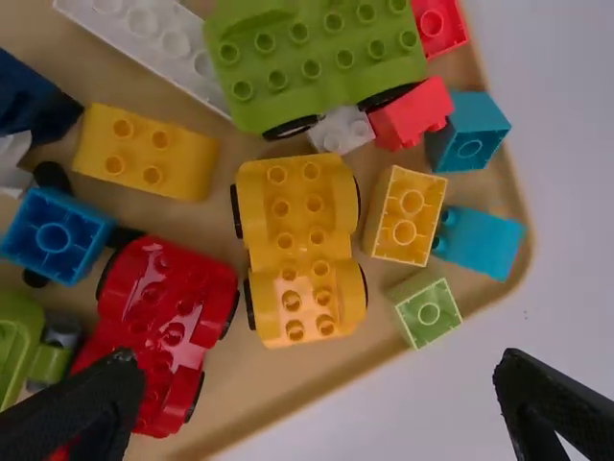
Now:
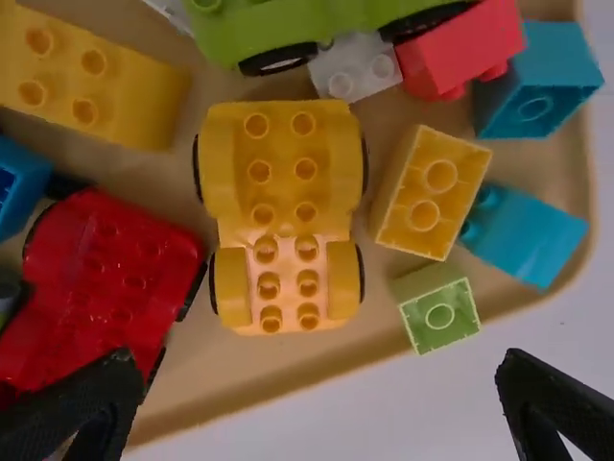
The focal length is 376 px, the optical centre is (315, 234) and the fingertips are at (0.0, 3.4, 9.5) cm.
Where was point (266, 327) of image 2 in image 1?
[292, 337]
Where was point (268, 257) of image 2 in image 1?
[290, 276]
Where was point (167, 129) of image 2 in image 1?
[206, 184]
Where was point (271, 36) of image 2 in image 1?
[286, 113]
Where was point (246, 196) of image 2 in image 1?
[272, 228]
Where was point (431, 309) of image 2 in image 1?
[421, 308]
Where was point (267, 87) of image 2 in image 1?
[277, 148]
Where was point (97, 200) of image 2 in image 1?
[153, 243]
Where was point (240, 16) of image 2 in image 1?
[265, 102]
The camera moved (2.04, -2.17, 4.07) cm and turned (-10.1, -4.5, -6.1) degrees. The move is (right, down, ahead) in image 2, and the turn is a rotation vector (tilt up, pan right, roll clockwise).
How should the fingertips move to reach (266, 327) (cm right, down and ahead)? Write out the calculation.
Same point in image 1: (292, 337)
Lens distortion: small
Without the rotation = (292, 337) rotated by (10.1, 4.5, 6.1) degrees = (315, 267)
Parallax in y = 267 - 327 = -60 px
Pixels from centre = 267 - 234 = 33 px
Depth = (focal length * move down - pixels from centre * move ahead) / parallax = (376 * (-2.17) - 33 * 4.07) / (-60) = (-815.92 - 134.31) / (-60) = -950.23 / (-60) = 15.8 cm
Right of the camera = (x - centre x) * depth / focal length = (266 - 315) * 15.8 / 376 = -2.1 cm
Down from the camera = (y - centre y) * depth / focal length = (327 - 234) * 15.8 / 376 = 3.9 cm
From the fingertips = (right, down, depth) - fingertips = (-2.1, 3.9, 15.8) - (0.0, 3.4, 9.5) = (-2.1, 0.5, 6.3) cm
Between the fingers? no
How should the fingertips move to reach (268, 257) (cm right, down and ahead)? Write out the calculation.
Same point in image 1: (290, 276)
Lens distortion: small
Without the rotation = (290, 276) rotated by (10.1, 4.5, 6.1) degrees = (319, 208)
Parallax in x = 319 - 268 = 51 px
Pixels from centre = 319 - 315 = 4 px
Depth = (focal length * move right - pixels from centre * move ahead) / parallax = (376 * 2.04 - 4 * 4.07) / 51 = (767.04 - 16.28) / 51 = 750.76 / 51 = 14.7 cm
Right of the camera = (x - centre x) * depth / focal length = (268 - 315) * 14.7 / 376 = -1.8 cm
Down from the camera = (y - centre y) * depth / focal length = (257 - 234) * 14.7 / 376 = 0.9 cm
From the fingertips = (right, down, depth) - fingertips = (-1.8, 0.9, 14.7) - (0.0, 3.4, 9.5) = (-1.8, -2.5, 5.2) cm
Between the fingers? no
